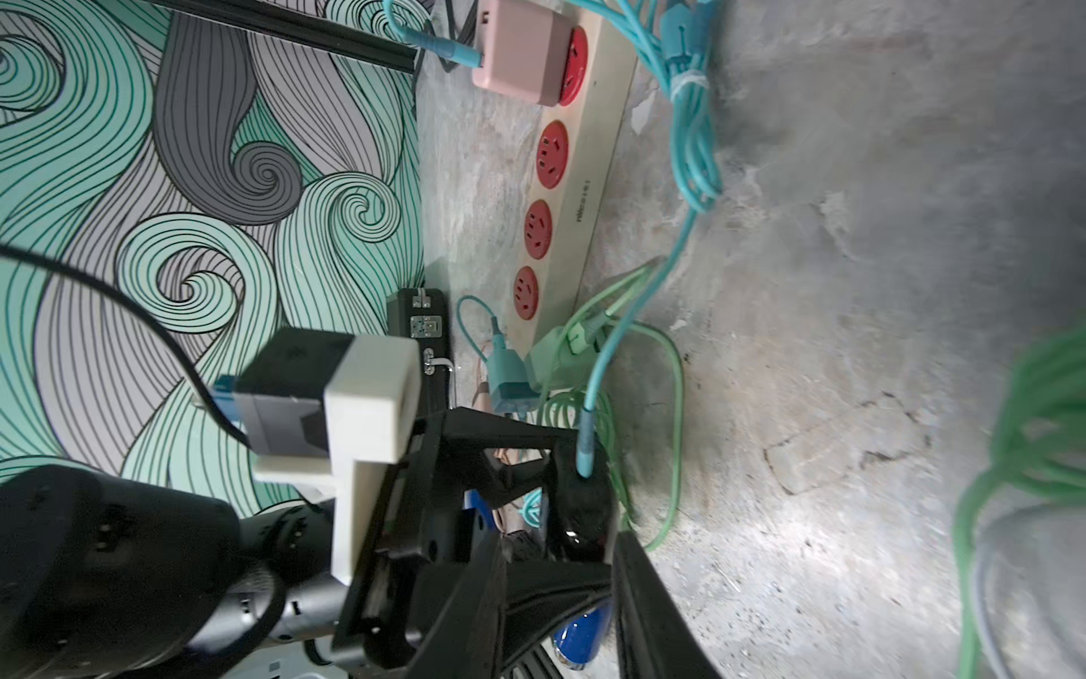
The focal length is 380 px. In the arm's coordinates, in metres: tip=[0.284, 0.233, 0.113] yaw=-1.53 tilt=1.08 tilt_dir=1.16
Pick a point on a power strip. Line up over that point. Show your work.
Power strip: at (564, 193)
Where the gripper would land: (795, 463)
Offset right in the picture ~ -0.124 m
Offset up in the picture ~ 0.122 m
Picture right, in the arm's axes = (cos(yaw), sin(yaw)) = (cos(-1.53), sin(-1.53)) = (0.041, -0.999)
Picture up, in the arm's axes = (-sin(yaw), cos(yaw)) = (0.999, 0.041)
Move = offset right * picture right + offset up * picture up = -0.124 * (0.041, -0.999) + 0.122 * (0.999, 0.041) = (0.117, 0.129) m
Target = tip + move = (0.284, 0.233) + (0.117, 0.129) = (0.401, 0.362) m
Distance to move = sqrt(0.117**2 + 0.129**2) = 0.174 m
Lined up already (within 0.02 m)? 0.174 >= 0.02, so no
